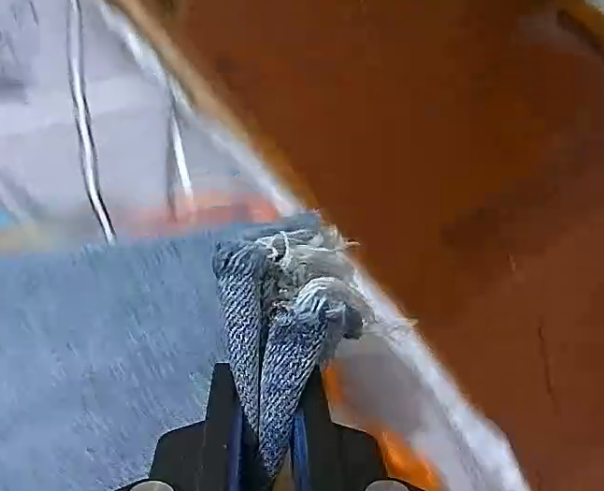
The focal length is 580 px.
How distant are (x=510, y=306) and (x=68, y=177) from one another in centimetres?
65.0

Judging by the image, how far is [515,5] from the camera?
3.594ft

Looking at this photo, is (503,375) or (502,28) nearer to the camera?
(503,375)

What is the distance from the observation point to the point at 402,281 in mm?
791

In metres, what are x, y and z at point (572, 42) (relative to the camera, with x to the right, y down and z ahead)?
(0.552, -0.405, 1.026)

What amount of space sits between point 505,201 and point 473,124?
15.9 cm

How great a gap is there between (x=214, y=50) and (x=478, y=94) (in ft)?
1.65

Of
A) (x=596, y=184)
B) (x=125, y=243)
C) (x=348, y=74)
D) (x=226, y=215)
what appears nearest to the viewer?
(x=125, y=243)

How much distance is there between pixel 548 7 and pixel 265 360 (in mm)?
1244

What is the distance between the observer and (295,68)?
1.02 metres

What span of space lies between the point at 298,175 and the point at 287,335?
0.80 m

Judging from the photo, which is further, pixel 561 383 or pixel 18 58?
pixel 561 383

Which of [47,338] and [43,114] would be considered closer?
[47,338]

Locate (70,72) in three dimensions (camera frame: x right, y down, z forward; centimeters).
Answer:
(-12.4, -9.4, 28.6)

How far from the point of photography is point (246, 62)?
1.04 metres

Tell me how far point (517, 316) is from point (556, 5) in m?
0.76

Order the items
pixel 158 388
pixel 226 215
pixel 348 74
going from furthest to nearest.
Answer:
pixel 348 74
pixel 226 215
pixel 158 388

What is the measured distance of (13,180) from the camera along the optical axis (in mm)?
251

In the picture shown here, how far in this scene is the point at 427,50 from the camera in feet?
3.38

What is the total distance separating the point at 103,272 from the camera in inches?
6.61

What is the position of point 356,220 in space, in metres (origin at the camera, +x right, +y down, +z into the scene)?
(0.080, -0.037, 0.848)

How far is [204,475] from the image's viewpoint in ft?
0.27

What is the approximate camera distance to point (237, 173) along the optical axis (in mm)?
266
